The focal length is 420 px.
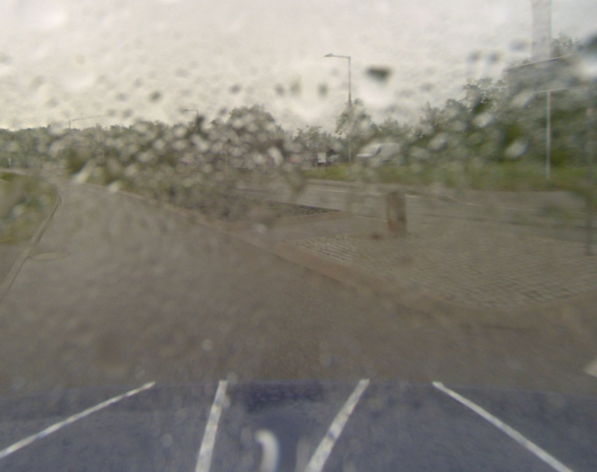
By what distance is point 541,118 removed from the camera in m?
35.1

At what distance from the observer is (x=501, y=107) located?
4304cm

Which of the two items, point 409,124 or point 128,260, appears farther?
point 409,124

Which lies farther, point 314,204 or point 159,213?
point 314,204

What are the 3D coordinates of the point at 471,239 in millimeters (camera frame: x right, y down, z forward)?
(2974, -8, 8226)

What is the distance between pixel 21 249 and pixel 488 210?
12.5 metres

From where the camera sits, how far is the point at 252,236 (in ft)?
32.8

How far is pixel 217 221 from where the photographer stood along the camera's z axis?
36.9 feet

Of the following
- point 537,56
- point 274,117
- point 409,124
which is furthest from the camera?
point 274,117

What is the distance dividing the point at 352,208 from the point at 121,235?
7859 mm

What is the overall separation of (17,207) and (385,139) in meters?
42.0

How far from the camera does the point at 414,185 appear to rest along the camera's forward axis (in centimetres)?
2233

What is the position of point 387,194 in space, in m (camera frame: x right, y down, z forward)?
(3.78, -1.94, 19.75)

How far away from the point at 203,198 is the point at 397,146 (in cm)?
3490

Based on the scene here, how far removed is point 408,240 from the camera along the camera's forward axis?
778 cm

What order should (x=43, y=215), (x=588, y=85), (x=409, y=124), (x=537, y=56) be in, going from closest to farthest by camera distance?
(x=588, y=85) < (x=43, y=215) < (x=537, y=56) < (x=409, y=124)

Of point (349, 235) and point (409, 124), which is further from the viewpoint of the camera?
point (409, 124)

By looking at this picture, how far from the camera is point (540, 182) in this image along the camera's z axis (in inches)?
699

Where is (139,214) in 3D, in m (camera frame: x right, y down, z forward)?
(-5.80, -0.74, 14.37)

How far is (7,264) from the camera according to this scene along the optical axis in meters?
7.01

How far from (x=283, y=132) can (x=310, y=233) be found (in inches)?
2151

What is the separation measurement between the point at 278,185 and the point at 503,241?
69.3 ft

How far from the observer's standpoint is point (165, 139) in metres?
72.1
